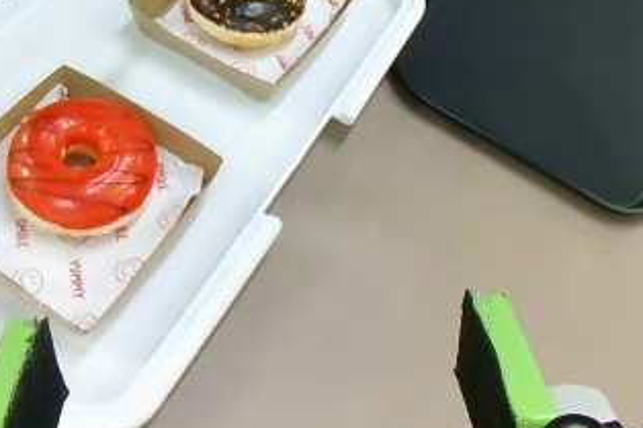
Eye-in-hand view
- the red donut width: 3.7 inches.
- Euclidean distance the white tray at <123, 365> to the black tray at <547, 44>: 18.4 inches.
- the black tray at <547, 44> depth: 24.8 inches.
